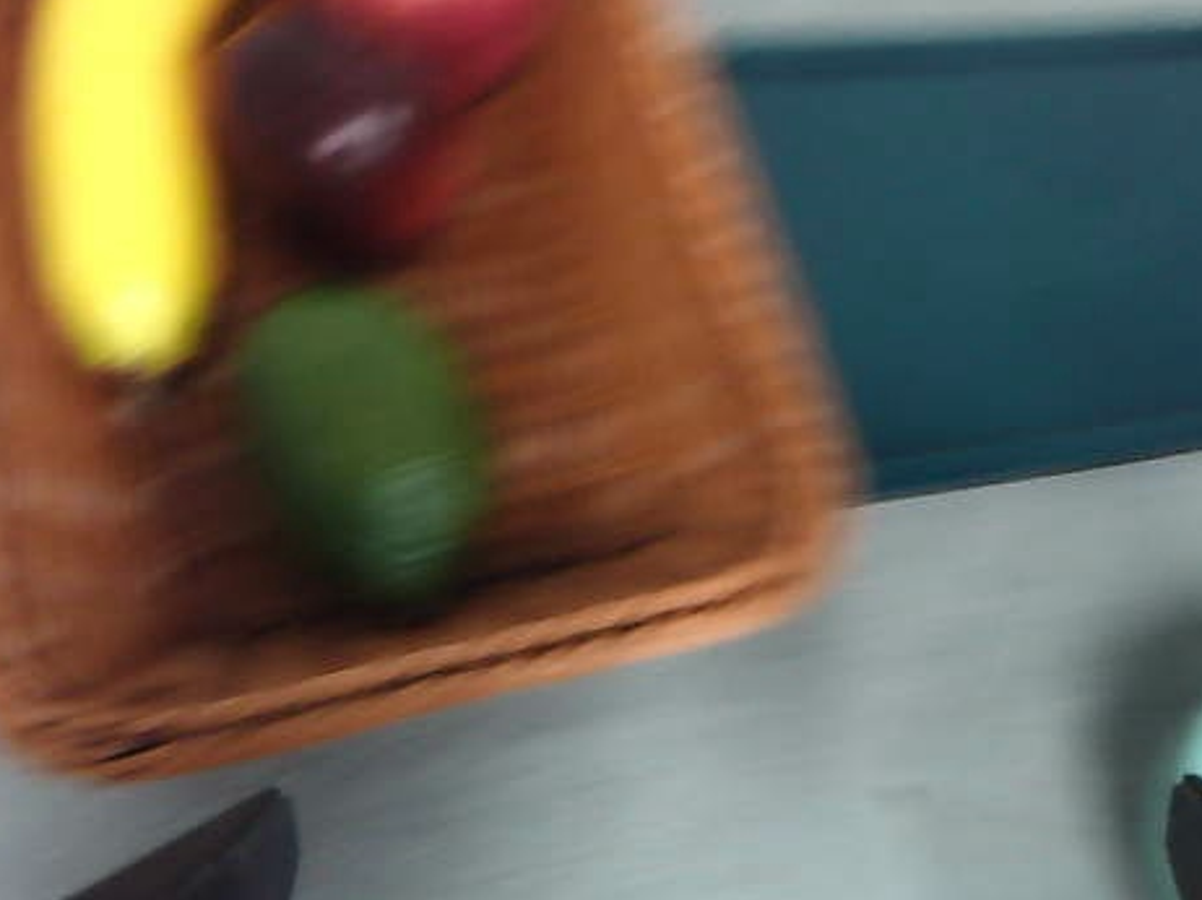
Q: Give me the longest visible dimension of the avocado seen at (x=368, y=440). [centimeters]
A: roughly 7.8 cm
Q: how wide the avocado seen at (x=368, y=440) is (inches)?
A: roughly 2.0 in
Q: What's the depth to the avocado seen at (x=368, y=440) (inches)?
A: roughly 10.7 in
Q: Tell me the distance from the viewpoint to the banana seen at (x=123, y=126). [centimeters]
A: roughly 28.6 cm
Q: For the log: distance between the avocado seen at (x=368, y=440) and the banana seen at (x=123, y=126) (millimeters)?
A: roughly 101 mm
